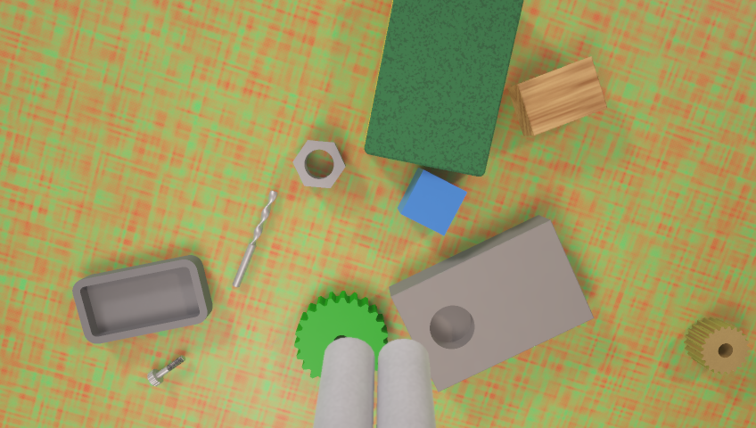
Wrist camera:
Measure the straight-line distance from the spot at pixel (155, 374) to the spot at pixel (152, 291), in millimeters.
51 millimetres.
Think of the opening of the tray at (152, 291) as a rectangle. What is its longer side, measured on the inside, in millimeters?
63 millimetres.
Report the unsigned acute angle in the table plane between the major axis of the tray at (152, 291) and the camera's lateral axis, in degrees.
11°.
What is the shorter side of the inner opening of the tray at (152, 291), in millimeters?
30 millimetres.
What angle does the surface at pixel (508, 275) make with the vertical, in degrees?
90°.
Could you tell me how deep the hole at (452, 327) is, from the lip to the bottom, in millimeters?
11 millimetres.
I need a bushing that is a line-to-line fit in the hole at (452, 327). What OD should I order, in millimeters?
26 millimetres.
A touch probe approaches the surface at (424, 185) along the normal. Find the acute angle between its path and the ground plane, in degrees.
90°.
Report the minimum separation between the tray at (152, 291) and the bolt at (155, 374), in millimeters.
19 millimetres.
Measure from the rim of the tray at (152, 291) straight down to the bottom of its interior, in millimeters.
8 millimetres.
